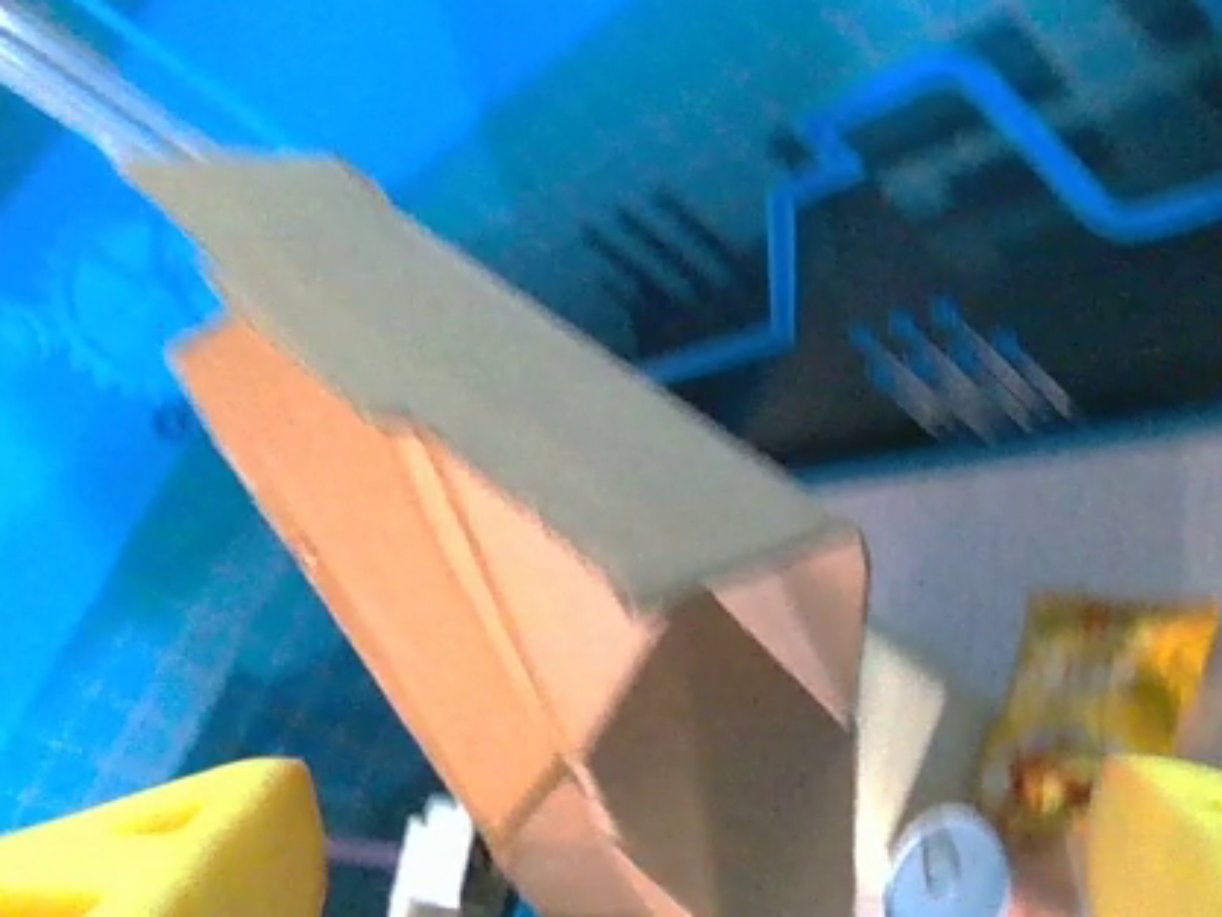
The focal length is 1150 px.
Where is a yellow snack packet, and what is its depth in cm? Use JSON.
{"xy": [1106, 678], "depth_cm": 58.2}
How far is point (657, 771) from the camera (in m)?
0.18
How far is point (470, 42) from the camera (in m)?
0.67
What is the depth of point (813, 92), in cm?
60.1
